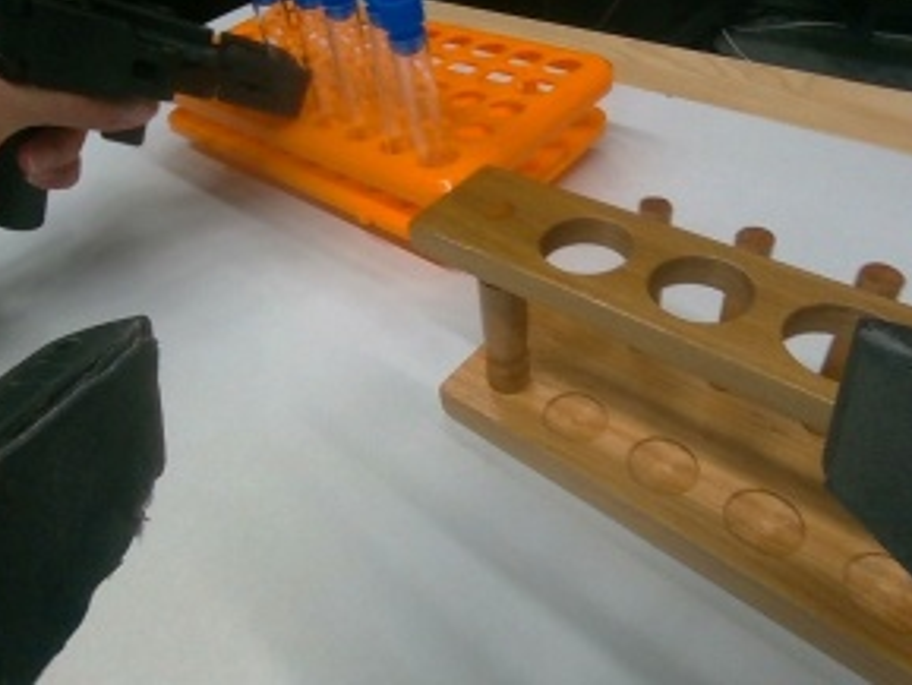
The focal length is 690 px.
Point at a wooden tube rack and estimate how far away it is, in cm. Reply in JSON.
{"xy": [661, 408], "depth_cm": 21.5}
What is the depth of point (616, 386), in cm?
22.3
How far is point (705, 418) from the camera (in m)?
0.209
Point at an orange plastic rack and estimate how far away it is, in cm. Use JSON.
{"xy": [522, 89], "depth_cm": 31.7}
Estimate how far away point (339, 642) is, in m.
0.192
